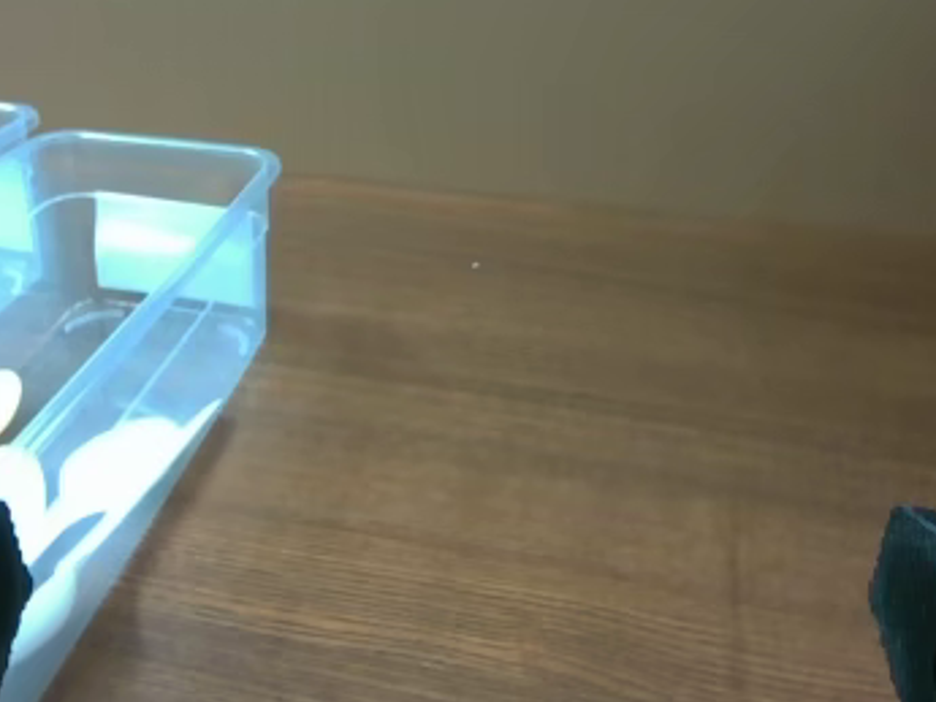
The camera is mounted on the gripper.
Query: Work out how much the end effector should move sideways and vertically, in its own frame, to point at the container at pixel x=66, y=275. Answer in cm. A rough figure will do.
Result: 21 to the left, then 15 down
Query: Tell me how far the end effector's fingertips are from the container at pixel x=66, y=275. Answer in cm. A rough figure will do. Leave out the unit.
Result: 44
